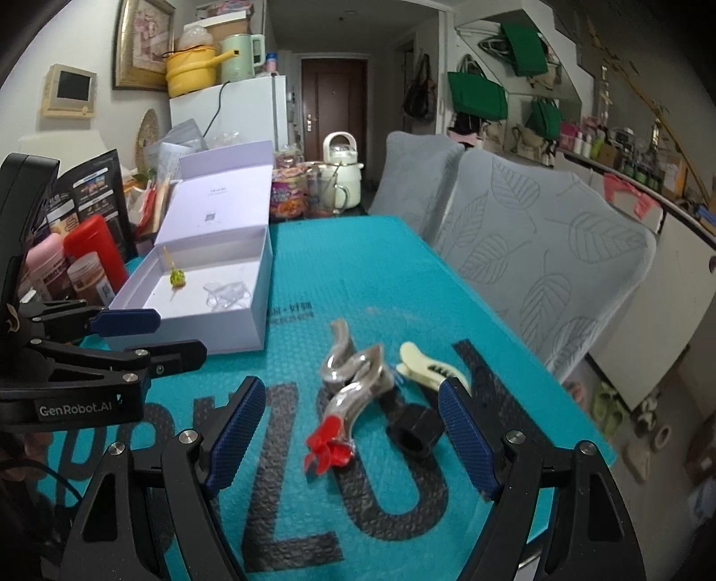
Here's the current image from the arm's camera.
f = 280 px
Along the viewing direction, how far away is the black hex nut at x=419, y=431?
I'd estimate 0.178 m.
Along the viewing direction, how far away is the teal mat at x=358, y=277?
I'd estimate 0.404 m.
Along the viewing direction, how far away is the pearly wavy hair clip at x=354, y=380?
I'd estimate 0.224 m.
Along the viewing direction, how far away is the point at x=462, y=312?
I'd estimate 0.335 m.
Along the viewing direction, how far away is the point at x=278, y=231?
I'd estimate 0.510 m.
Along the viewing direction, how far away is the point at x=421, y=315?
I'd estimate 0.336 m.
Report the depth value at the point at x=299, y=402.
Depth: 0.241 m.
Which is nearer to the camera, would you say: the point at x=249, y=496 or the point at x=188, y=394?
The point at x=249, y=496.
